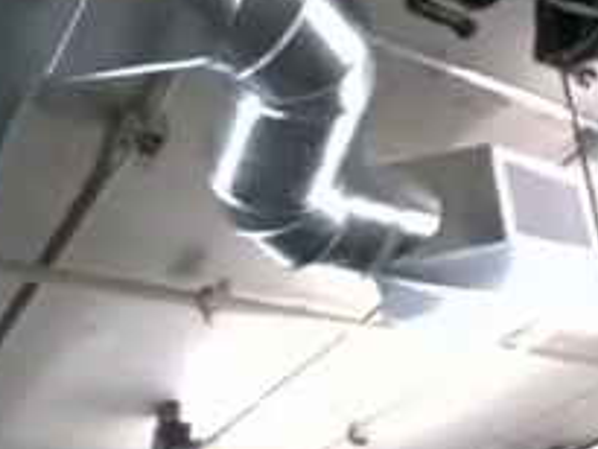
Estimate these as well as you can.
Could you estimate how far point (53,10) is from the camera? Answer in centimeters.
Roughly 138.4 cm from the viewpoint.
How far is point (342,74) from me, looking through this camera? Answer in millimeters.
The depth is 1622 mm.
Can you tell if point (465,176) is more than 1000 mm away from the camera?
yes
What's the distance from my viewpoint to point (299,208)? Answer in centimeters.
Looks like 179.4 cm.
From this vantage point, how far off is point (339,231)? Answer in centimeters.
Its depth is about 187.9 cm.
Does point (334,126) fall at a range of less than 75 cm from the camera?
no
